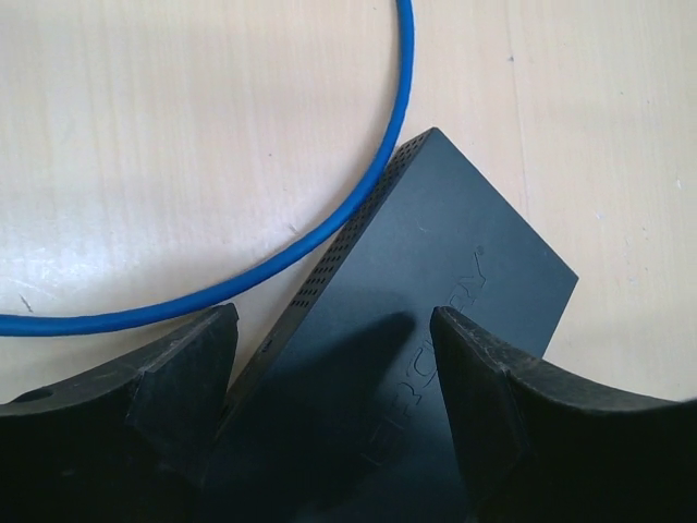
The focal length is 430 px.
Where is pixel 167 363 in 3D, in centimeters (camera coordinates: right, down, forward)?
(-4.2, 2.2, 9.6)

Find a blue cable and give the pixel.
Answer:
(351, 203)

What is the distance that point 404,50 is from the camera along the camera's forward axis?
0.608ft

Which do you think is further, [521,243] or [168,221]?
[521,243]

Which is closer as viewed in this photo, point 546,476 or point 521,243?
point 546,476

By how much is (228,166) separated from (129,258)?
0.153 ft

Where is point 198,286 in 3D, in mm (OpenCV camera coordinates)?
(-53, 6, 148)

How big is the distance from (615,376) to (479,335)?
0.587ft

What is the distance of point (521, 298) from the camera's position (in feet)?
0.578

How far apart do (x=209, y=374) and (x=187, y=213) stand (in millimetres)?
58

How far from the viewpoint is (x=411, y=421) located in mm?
151

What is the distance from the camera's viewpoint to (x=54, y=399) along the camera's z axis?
72 mm

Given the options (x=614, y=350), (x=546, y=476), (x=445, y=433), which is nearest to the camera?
(x=546, y=476)

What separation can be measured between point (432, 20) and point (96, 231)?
0.558 ft

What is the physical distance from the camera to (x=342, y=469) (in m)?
0.139

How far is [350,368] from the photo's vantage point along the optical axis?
142mm

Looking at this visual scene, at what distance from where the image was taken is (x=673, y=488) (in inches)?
1.74

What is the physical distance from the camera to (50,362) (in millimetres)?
129
